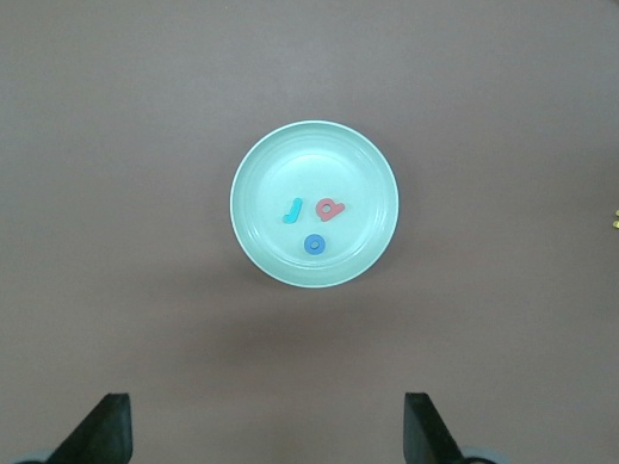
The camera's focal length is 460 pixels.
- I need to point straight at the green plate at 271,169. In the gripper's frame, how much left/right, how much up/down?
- It's 23 mm to the left and 97 mm up in the gripper's frame.
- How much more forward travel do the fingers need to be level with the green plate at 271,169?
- 399 mm from the fingertips.
